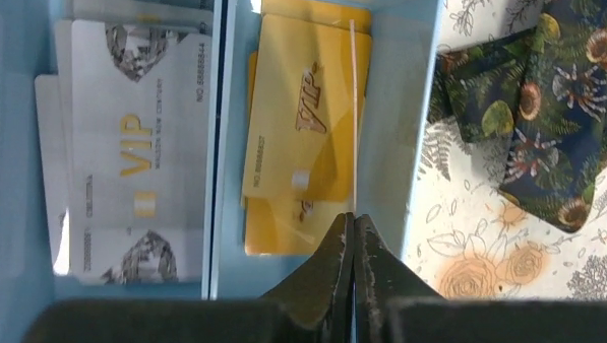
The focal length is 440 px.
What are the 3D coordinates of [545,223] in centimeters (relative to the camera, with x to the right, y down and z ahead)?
(15.4, 3.3, 26.3)

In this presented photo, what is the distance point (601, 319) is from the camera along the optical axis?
3.0 centimetres

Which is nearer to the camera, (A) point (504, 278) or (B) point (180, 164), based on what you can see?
(B) point (180, 164)

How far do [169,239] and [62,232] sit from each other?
0.139 ft

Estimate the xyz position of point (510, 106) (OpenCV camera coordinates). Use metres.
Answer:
(0.104, -0.033, 0.210)

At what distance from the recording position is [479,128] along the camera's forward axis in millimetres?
210

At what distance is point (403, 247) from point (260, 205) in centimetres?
7.8

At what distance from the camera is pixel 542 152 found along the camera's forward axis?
210 mm

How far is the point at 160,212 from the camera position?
0.669 ft

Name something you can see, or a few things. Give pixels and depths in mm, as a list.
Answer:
- dark patterned necktie [593, 64]: 215 mm
- thin credit card [355, 105]: 218 mm

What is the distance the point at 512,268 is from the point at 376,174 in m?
0.133

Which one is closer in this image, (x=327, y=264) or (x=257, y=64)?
(x=327, y=264)

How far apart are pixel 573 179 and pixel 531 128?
0.118ft

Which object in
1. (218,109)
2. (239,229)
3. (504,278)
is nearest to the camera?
(218,109)

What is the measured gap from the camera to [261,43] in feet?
0.668

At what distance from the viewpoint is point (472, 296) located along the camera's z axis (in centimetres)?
26.6

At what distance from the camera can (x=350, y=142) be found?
0.222 metres

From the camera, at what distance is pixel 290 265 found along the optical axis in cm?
23.0
